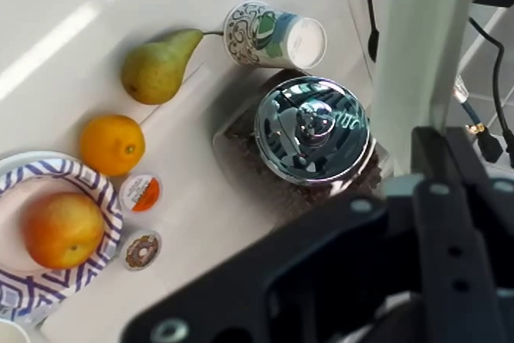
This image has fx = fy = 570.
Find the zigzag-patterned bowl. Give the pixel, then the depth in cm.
(35, 168), 55.9 cm
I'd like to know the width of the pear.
6.2 cm.
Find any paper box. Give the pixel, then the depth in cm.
Not in the image.
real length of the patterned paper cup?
13.4 cm.
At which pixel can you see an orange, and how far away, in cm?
(112, 145), 59.0 cm
